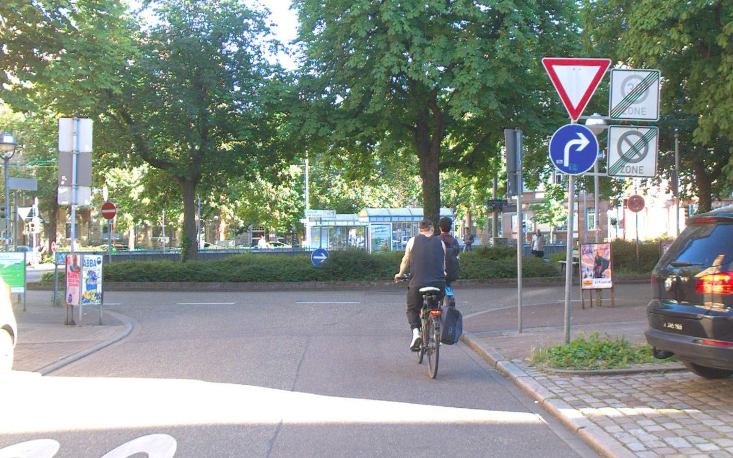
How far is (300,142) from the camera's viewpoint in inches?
1184

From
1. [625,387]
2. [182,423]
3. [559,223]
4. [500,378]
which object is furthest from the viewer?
[559,223]

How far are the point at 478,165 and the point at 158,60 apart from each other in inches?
459

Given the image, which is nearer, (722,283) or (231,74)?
(722,283)

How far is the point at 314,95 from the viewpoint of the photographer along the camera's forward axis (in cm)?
2544

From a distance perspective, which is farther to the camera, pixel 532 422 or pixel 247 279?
pixel 247 279

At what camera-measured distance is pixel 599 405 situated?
7.27m

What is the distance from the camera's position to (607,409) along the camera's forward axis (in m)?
7.14

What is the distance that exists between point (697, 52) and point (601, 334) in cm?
1196

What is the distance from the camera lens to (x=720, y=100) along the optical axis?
1889cm

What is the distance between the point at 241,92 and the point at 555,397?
2116 centimetres

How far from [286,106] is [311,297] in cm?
714

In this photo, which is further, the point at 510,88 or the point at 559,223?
the point at 559,223

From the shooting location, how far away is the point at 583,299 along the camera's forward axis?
19.7 meters

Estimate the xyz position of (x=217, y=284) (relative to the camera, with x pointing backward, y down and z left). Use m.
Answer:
(-26.88, 1.72, 4.80)

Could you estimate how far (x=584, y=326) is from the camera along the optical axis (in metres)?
13.2

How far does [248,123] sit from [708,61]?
674 inches

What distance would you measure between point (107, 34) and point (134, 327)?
9009 mm

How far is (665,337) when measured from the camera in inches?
302

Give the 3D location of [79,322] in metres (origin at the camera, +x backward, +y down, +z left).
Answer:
(-15.53, 1.67, 5.35)

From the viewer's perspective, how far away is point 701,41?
19.5 m

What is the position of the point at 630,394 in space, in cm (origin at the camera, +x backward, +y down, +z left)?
(-768, 146, -244)

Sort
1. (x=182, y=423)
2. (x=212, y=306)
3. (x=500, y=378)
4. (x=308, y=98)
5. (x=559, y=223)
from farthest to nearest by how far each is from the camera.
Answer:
1. (x=559, y=223)
2. (x=308, y=98)
3. (x=212, y=306)
4. (x=500, y=378)
5. (x=182, y=423)
